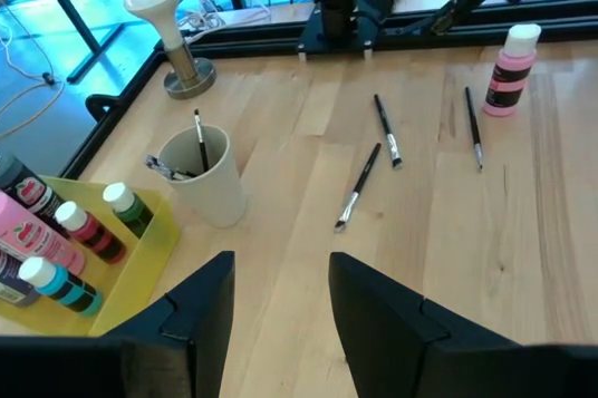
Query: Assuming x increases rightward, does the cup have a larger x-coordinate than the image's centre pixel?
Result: no
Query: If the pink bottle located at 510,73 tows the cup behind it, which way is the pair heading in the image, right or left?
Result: right
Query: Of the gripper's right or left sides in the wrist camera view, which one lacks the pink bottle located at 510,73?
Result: left
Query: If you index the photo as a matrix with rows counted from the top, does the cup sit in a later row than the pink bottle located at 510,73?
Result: yes
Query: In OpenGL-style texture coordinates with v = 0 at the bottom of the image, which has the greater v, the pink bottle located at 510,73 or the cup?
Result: the pink bottle
